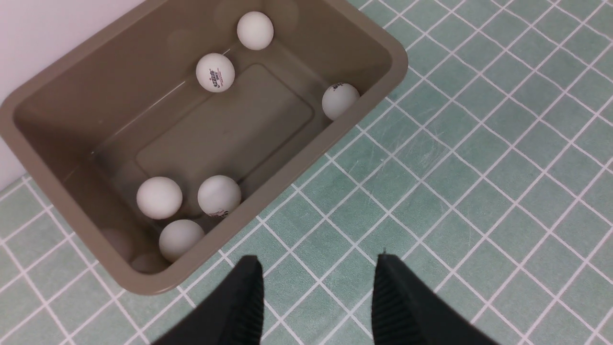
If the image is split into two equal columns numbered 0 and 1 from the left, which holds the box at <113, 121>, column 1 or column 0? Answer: column 0
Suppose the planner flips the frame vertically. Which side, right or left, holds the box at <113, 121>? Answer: left
